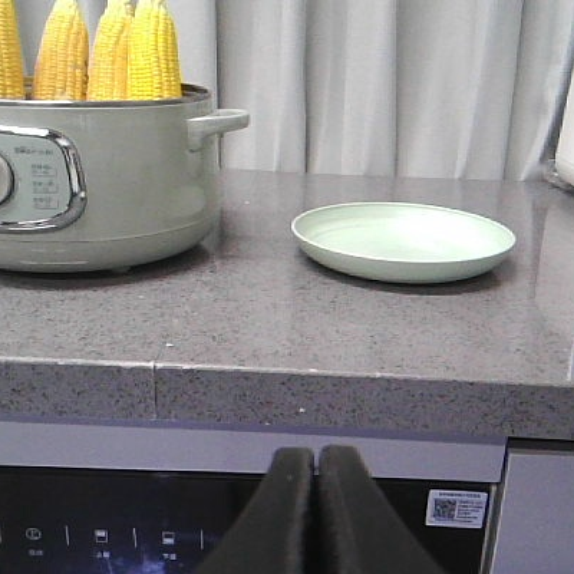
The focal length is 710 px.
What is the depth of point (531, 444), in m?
0.467
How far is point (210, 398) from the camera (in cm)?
44.4
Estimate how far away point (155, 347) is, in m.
0.459
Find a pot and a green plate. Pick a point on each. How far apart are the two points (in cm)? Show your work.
Pot: at (33, 185), depth ≈ 50.6 cm
Green plate: at (391, 243), depth ≈ 67.9 cm
Offset across the image ≈ 27.1 cm
Depth offset = 67.9 - 50.6 = 17.3 cm
Total distance = √(offset across the image² + depth offset²) = √(27.1² + 17.3²) = 32.2 cm
